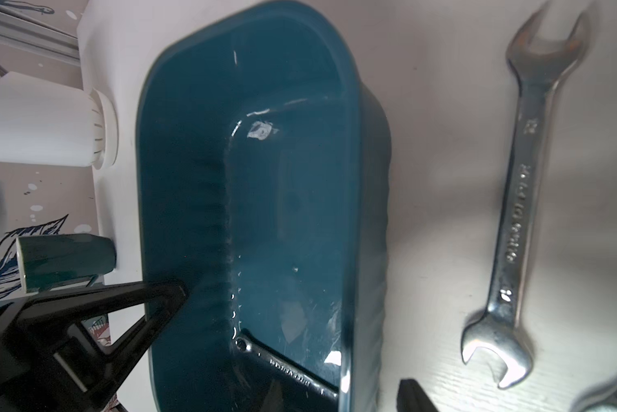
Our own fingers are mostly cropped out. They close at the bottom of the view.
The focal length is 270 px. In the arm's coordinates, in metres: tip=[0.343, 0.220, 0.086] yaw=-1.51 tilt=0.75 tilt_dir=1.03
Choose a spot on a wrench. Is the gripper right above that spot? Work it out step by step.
Wrench: pixel (540, 70)
Spot straight below the gripper: (357, 375)
Gap right in the image ≈ 0.051 m
Gap up in the image ≈ 0.114 m
Image right, in the arm's axes = (cos(yaw), sin(yaw)) = (cos(-1.51), sin(-1.51)) = (0.061, -0.998)
Image up, in the arm's axes = (-sin(yaw), cos(yaw)) = (0.998, 0.061)
Move = gap right · image right + gap up · image up = 0.051 · (0.061, -0.998) + 0.114 · (0.998, 0.061) = (0.117, -0.044) m
New position = tip + move = (0.343, 0.220) + (0.117, -0.044) = (0.460, 0.176) m
Distance to move = √(0.117² + (-0.044)²) = 0.125 m
Lined up (within 0.02 m)? 0.125 ≥ 0.02, so no
